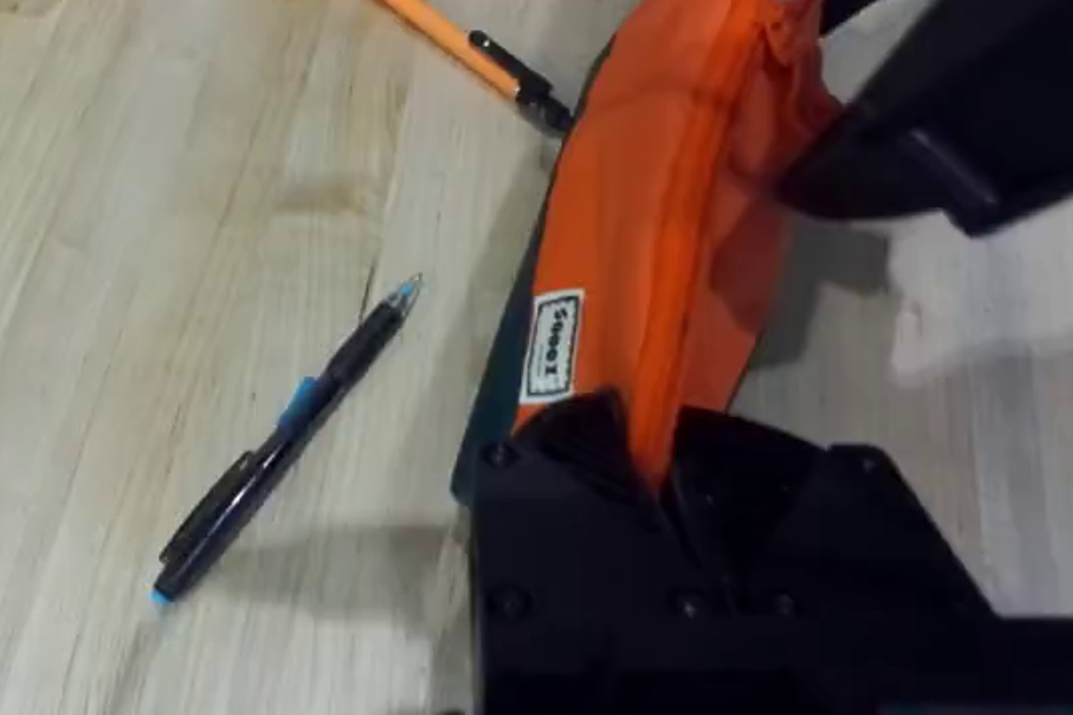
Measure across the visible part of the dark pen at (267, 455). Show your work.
True span: about 14.1 cm
Endpoints: (156, 596), (408, 280)
Span in the image = sqrt((408 - 156)^2 + (596 - 280)^2) = 404 px
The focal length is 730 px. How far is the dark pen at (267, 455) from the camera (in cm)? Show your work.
Distance from the camera = focal length * true span / span in the image = 730 * 14.1 / 404 = 25.5 cm
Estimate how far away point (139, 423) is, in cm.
27.2
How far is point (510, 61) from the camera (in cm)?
31.1
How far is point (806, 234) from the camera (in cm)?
29.3
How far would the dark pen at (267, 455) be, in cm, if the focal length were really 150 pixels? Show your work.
Distance from the camera = focal length * true span / span in the image = 150 * 14.1 / 404 = 5.2 cm
